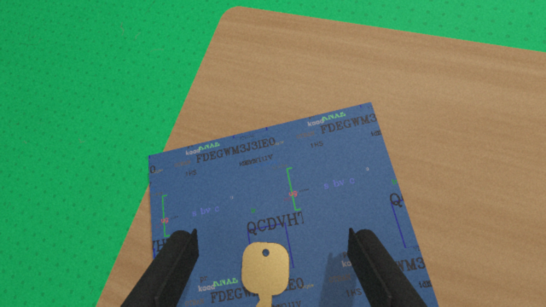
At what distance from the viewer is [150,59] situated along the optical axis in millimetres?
199

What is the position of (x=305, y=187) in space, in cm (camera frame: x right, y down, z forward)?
(1.8, 1.9, 13.9)

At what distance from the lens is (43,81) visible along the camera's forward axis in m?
0.213

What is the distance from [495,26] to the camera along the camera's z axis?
0.159 metres

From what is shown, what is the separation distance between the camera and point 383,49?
165 mm

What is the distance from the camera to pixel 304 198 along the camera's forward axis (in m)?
0.138

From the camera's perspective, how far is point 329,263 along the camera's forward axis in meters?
0.127

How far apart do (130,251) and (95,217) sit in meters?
0.039

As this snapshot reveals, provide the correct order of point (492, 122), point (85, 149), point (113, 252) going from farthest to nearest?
point (85, 149) > point (113, 252) > point (492, 122)

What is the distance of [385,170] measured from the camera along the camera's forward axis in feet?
0.440

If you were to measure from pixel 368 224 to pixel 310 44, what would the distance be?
12.6 centimetres

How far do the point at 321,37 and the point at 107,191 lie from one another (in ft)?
0.615

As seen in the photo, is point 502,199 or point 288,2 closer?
point 502,199

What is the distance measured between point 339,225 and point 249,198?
0.052 m

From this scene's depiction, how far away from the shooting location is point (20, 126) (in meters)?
0.205

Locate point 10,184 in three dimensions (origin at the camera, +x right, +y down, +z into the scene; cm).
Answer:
(-20.3, 2.4, 19.2)

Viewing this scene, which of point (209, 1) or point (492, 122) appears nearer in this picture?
point (492, 122)
